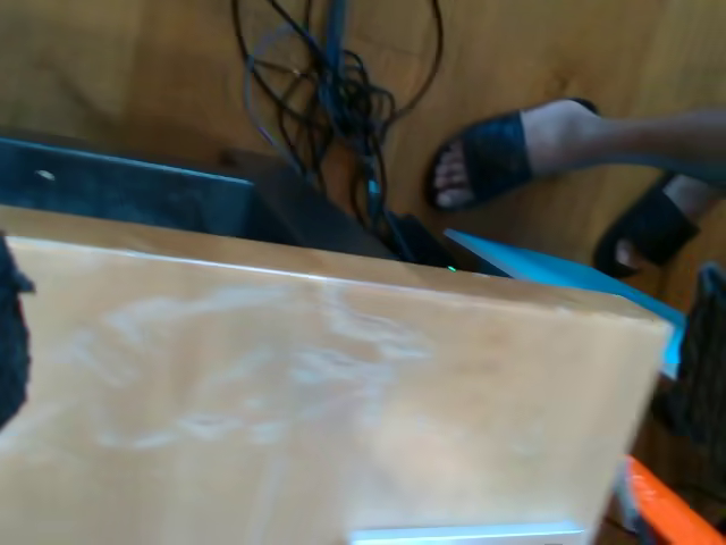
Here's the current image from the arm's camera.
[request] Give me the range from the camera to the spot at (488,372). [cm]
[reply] ~33.7 cm.
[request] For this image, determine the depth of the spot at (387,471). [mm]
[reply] ~334 mm.
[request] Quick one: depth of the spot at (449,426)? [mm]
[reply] ~338 mm.
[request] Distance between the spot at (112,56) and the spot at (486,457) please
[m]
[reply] ~0.576 m.
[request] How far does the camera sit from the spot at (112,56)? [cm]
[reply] ~71.1 cm.
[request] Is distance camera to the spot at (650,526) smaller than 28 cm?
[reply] Nope.
